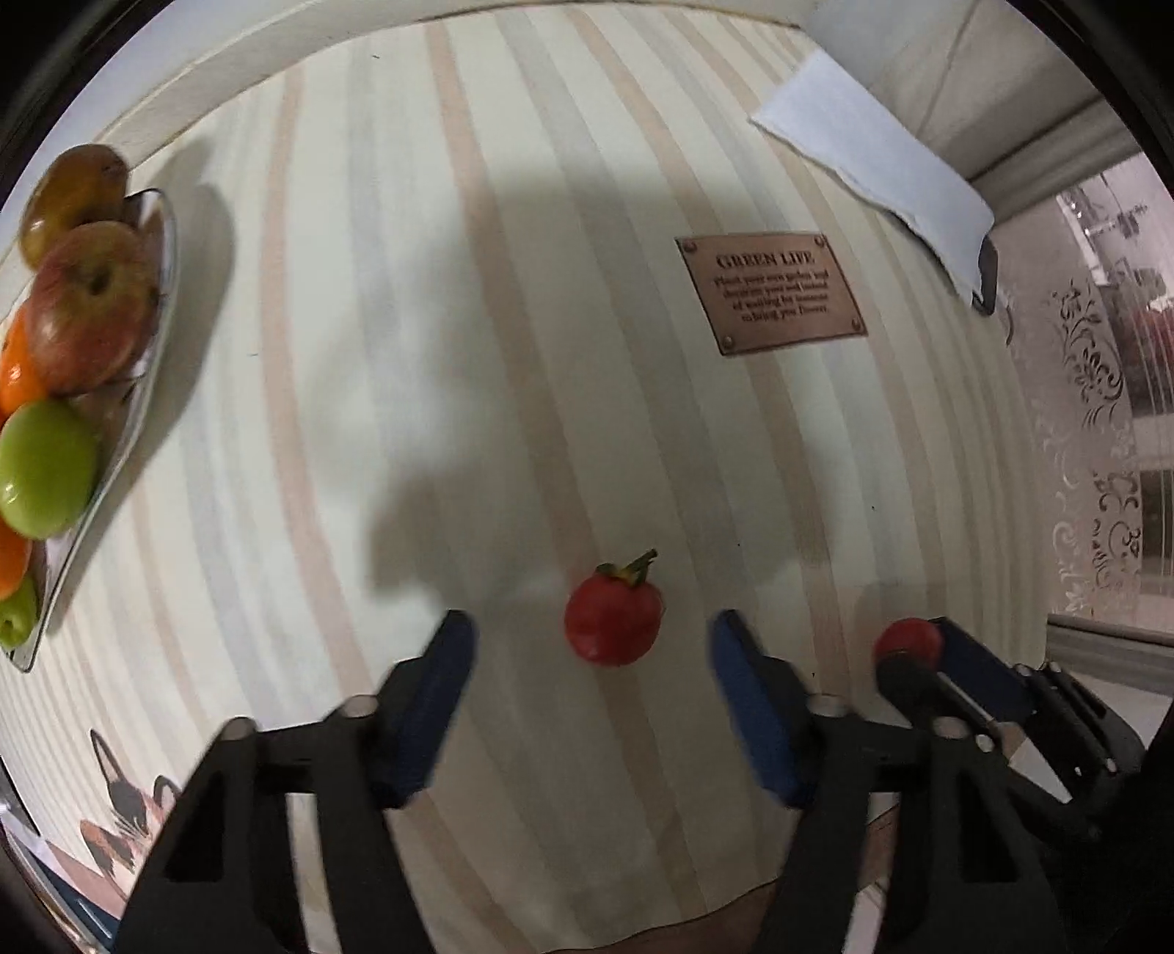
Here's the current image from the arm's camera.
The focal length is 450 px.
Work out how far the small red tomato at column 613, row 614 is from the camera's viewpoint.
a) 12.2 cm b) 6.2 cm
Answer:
a) 12.2 cm
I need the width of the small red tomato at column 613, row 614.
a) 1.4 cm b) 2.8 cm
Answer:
b) 2.8 cm
